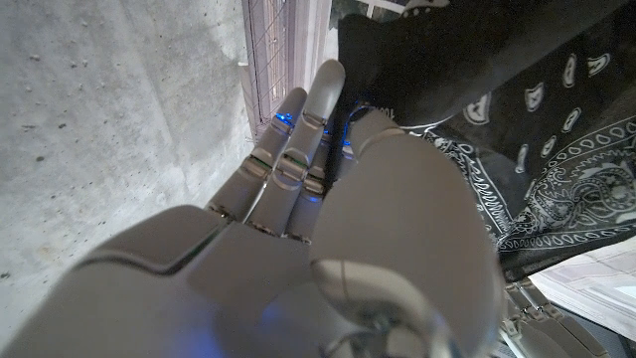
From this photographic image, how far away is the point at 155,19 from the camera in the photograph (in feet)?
1.44

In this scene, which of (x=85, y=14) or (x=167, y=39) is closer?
(x=85, y=14)

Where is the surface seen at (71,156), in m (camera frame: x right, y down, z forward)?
(-0.441, -0.049, 0.389)

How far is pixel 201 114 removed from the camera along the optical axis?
2.187 feet

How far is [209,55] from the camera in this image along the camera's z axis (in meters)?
0.61

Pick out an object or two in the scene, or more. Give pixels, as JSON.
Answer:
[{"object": "bandana", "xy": [517, 118]}]

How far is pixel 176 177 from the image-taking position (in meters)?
0.67

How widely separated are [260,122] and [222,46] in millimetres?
221

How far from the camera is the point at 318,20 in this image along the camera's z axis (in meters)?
0.48

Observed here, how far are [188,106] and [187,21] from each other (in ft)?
0.62

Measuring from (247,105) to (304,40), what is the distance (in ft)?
1.07

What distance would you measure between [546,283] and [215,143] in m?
1.14

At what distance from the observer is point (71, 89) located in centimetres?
35.5

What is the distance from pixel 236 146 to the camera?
0.94 metres

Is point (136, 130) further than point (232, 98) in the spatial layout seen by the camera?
No

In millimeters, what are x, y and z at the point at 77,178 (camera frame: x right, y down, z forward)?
(-455, -15, 412)

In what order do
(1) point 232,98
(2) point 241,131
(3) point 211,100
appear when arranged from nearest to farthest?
1. (3) point 211,100
2. (1) point 232,98
3. (2) point 241,131

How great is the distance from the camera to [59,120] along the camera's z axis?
356 mm
